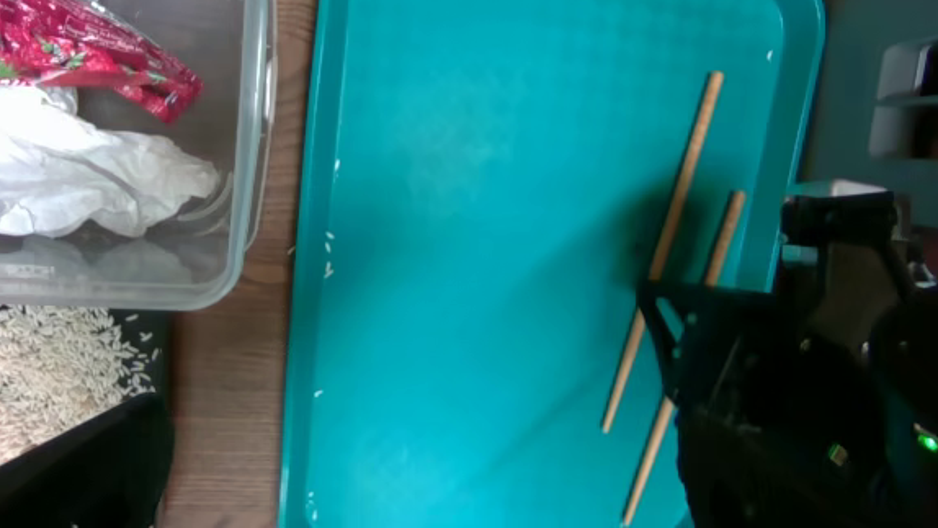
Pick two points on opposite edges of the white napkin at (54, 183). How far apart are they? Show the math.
Physical size ≈ 6.6 cm
Opposite edges: (47, 235), (66, 95)
Size in pixels = √((66 − 47)² + (235 − 95)²) = 141 px
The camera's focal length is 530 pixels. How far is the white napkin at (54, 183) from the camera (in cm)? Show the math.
Depth = focal length × physical size / size in pixels = 530 × 6.6 / 141 = 24.8 cm
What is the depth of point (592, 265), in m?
0.336
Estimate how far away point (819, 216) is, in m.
0.231
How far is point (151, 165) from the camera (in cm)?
26.1
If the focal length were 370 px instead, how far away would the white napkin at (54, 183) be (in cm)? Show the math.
Depth = focal length × physical size / size in pixels = 370 × 6.6 / 141 = 17.3 cm
